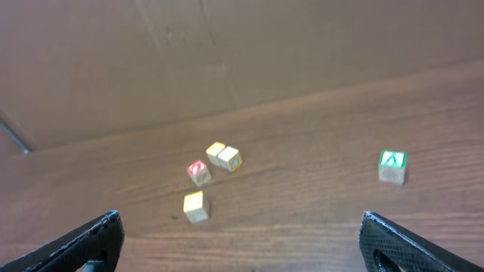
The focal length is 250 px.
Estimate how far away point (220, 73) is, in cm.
62.0
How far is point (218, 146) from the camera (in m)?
0.48
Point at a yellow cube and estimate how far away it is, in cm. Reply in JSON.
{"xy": [195, 205], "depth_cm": 36.7}
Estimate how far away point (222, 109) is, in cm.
67.6
